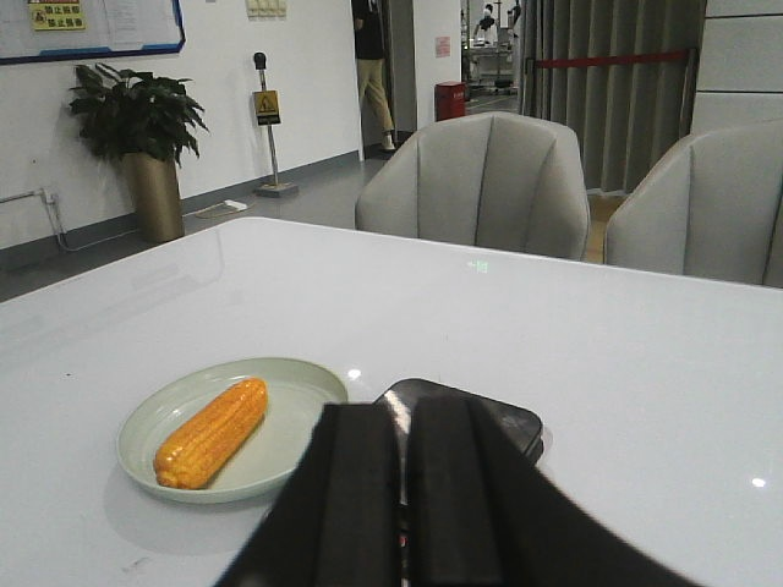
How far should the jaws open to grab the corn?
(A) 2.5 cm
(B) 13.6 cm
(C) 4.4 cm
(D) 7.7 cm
(C) 4.4 cm
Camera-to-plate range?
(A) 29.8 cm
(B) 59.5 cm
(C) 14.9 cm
(B) 59.5 cm
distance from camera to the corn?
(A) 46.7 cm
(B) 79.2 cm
(A) 46.7 cm
